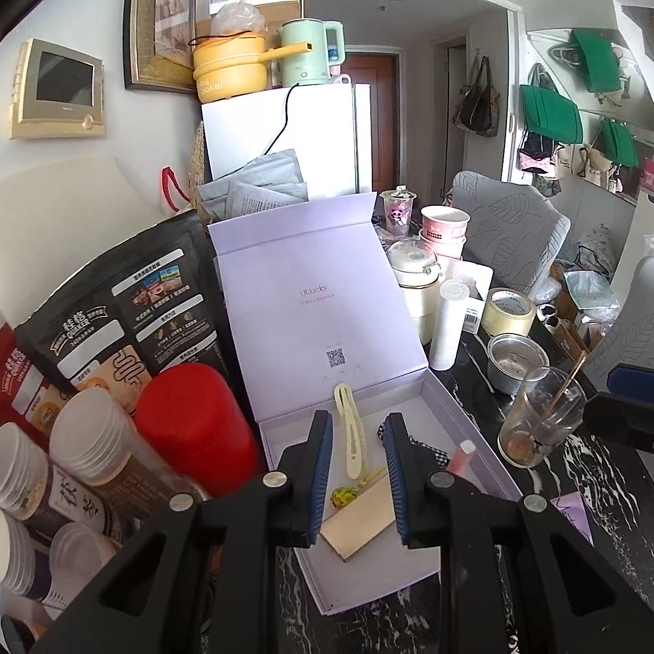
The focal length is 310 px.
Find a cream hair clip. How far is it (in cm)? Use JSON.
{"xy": [351, 437], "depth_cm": 34.1}
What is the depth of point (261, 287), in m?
0.372
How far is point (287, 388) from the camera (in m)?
0.345
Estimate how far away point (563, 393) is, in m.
0.306
